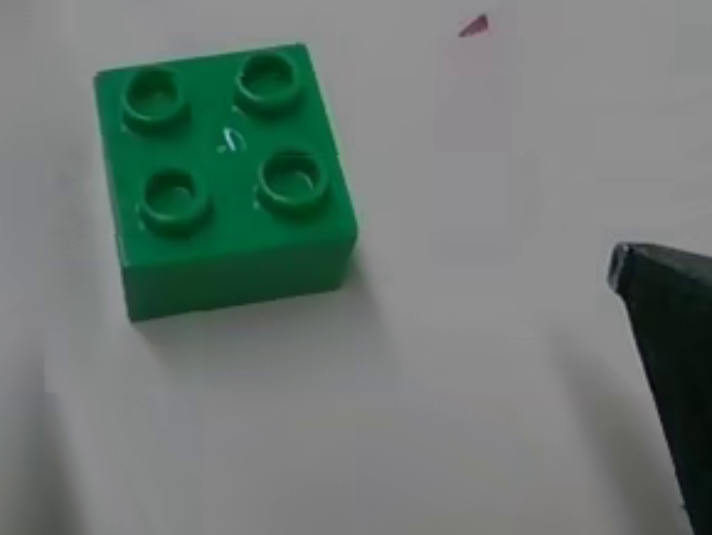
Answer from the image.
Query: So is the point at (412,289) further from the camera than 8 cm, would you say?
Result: yes
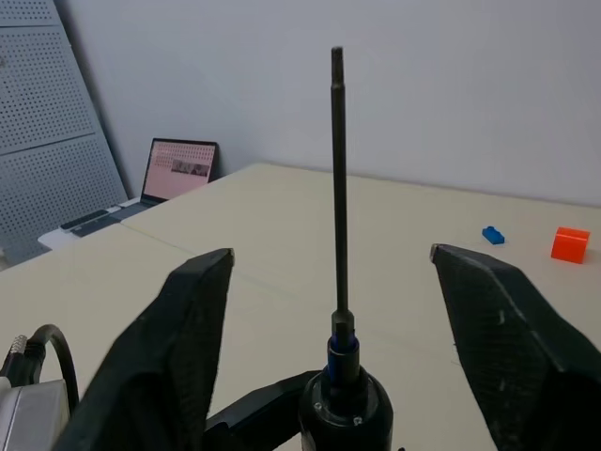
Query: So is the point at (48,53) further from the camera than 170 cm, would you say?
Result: no
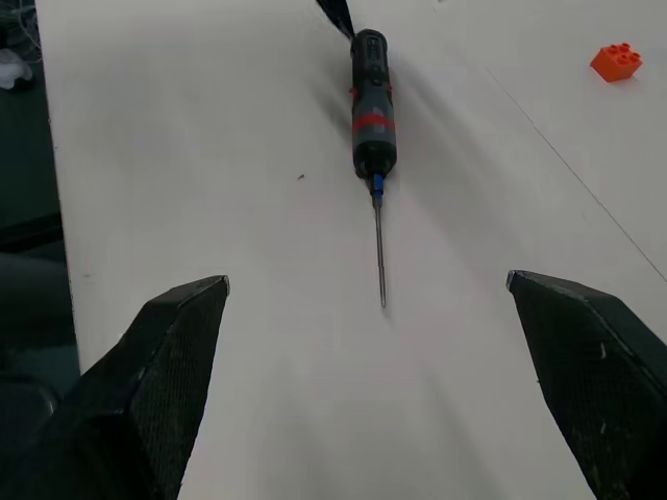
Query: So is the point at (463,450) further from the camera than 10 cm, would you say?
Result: yes
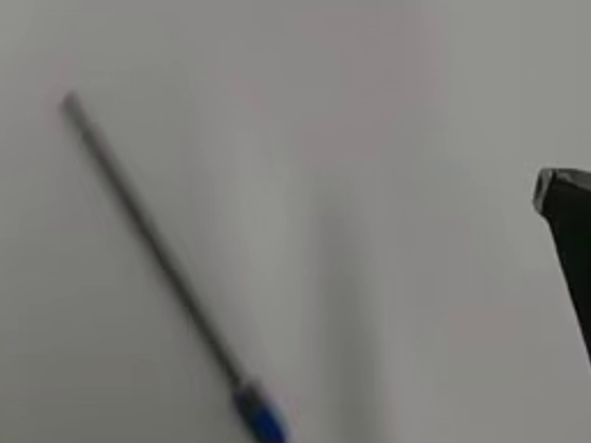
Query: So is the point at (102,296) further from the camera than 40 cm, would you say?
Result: no
